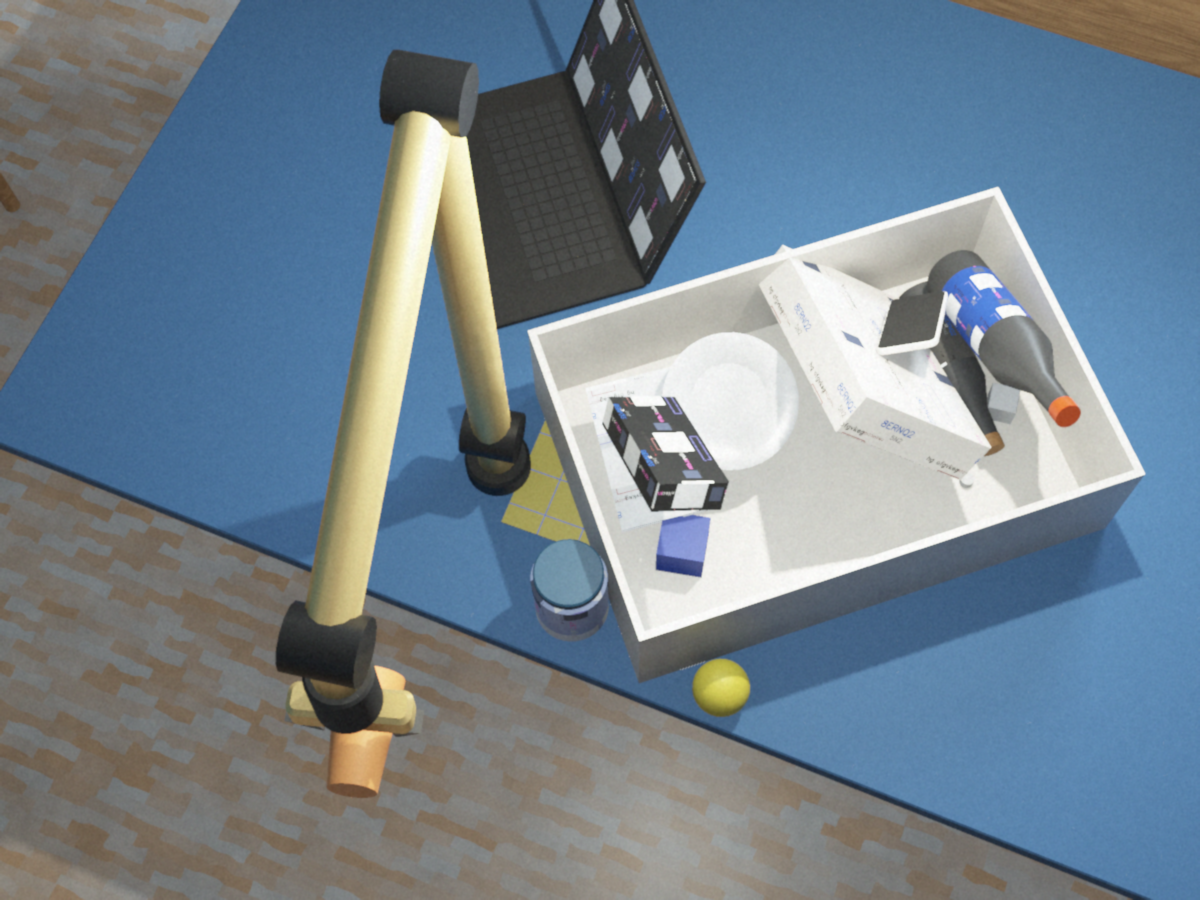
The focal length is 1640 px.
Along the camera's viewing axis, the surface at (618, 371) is 2.09 m out.
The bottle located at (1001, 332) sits 1.88 m from the camera.
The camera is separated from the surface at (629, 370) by 2.09 m.
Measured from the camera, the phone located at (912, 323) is 1.92 m away.
